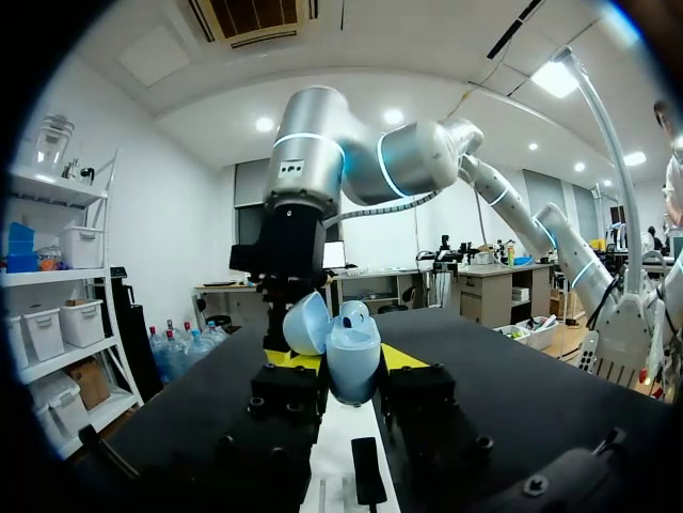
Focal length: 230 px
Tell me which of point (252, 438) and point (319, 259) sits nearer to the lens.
point (252, 438)
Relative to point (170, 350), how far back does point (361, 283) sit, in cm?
167.0
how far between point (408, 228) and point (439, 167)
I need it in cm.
285.9
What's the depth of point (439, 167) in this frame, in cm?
25.4
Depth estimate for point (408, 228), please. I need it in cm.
301.5
